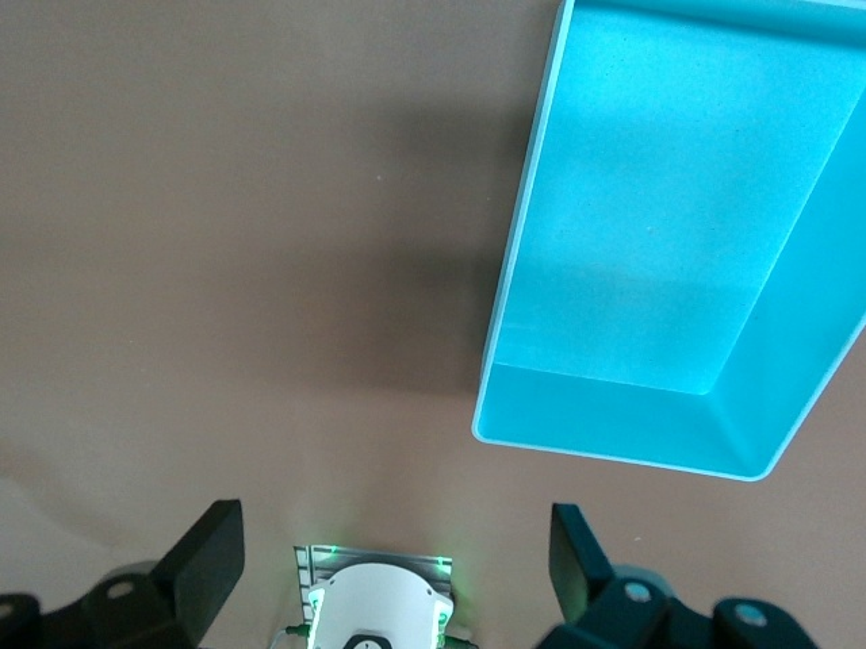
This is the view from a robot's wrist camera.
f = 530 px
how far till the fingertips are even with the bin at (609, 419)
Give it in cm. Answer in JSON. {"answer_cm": 27.9}
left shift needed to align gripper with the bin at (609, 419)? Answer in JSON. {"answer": false}
